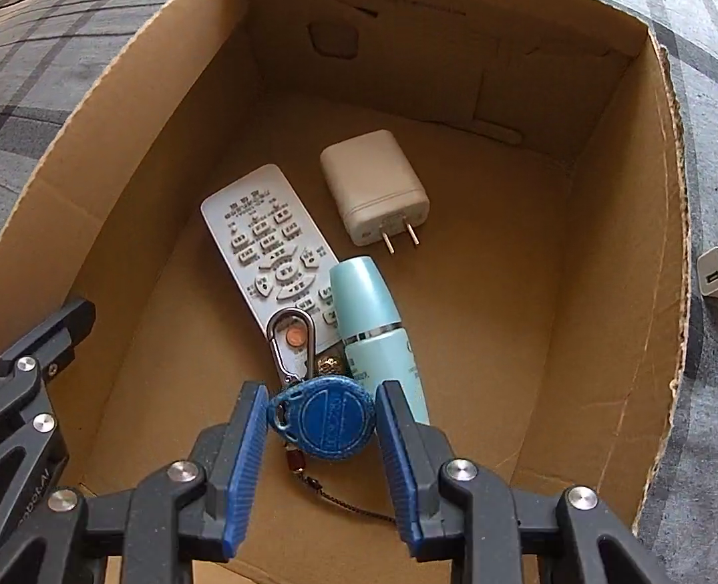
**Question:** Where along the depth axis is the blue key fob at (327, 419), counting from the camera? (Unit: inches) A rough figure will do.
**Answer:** 4

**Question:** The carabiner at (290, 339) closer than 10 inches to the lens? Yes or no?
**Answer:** yes

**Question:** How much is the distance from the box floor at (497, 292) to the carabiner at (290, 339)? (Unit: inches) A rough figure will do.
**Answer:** 4

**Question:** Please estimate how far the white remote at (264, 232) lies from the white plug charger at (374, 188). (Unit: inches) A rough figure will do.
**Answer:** 2

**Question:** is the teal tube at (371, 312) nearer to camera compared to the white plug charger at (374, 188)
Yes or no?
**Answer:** yes

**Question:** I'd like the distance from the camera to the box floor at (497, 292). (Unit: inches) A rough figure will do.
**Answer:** 8

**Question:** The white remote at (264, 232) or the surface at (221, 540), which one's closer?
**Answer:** surface at (221, 540)

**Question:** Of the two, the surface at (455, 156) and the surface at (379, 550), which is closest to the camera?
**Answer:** surface at (379, 550)

